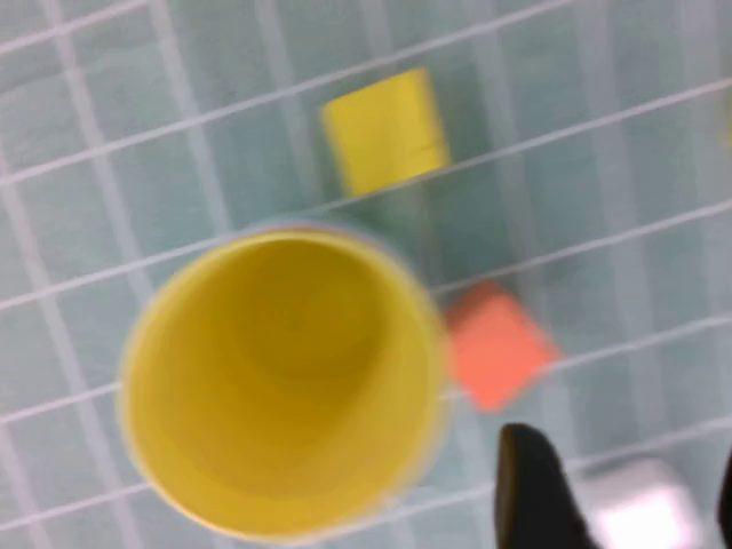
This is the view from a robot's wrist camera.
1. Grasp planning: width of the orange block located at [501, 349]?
3.9 centimetres
